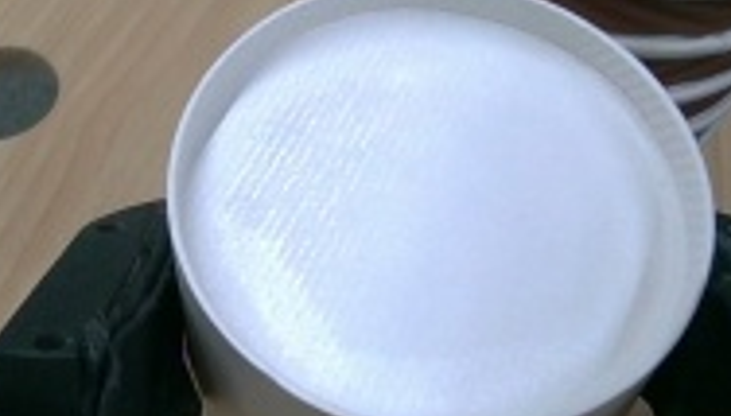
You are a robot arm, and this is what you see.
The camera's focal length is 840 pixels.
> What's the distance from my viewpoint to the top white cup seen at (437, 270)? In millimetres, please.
Maybe 85 millimetres.
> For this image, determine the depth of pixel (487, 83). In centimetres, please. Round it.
I'd estimate 10 centimetres.
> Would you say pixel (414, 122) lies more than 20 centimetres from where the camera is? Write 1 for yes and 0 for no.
0
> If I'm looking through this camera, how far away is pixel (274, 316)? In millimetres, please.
It's about 81 millimetres away.
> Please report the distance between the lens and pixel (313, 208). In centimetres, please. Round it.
That's 9 centimetres.
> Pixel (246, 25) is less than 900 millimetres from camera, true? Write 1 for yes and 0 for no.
1
